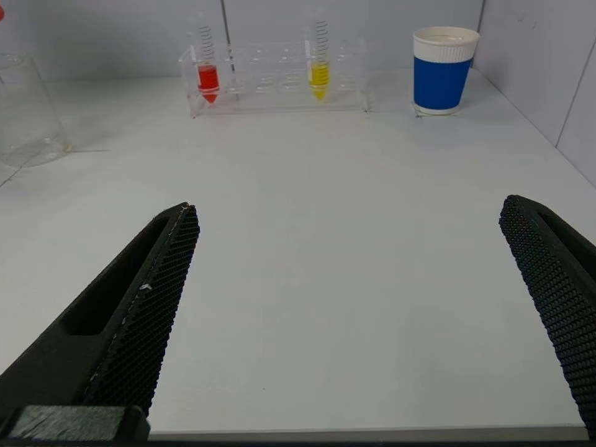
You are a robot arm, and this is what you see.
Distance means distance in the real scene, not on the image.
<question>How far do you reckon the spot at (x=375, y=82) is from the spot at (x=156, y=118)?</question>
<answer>32.6 cm</answer>
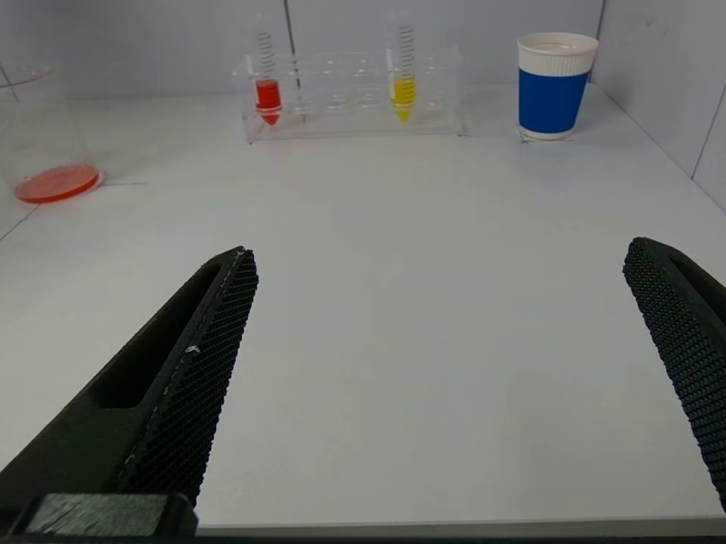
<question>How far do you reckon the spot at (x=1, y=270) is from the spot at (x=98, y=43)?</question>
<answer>41.9 cm</answer>
